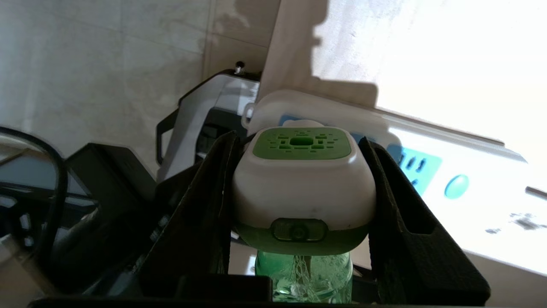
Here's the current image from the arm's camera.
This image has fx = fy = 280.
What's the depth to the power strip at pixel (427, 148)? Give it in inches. 6.7 in
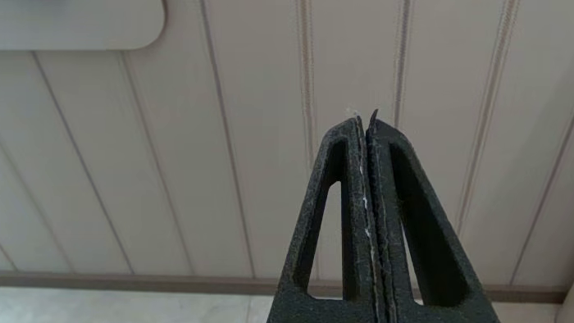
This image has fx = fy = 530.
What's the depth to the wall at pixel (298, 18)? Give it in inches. 24.4 in
